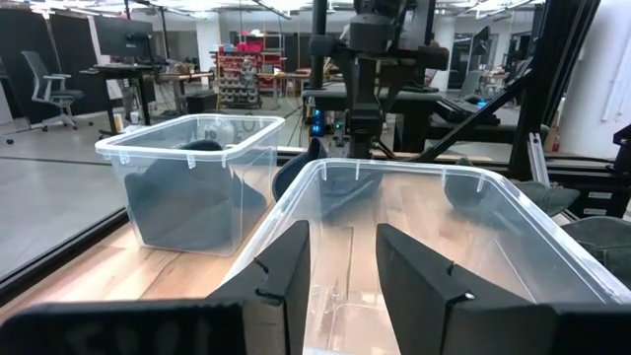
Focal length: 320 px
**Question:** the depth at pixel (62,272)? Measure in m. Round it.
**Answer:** 0.42

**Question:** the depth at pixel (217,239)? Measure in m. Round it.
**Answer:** 0.45

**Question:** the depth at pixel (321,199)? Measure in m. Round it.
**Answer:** 0.36

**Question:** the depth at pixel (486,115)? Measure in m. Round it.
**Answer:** 0.78

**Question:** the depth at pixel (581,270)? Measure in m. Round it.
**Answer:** 0.18

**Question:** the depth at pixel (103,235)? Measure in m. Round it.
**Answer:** 0.50

